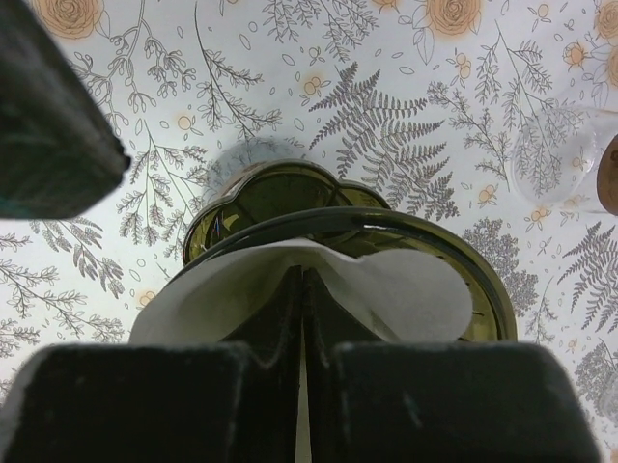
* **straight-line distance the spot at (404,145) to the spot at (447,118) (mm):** 42
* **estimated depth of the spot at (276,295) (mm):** 113
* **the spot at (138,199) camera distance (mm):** 275
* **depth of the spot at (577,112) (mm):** 324
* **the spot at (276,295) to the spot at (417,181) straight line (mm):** 233
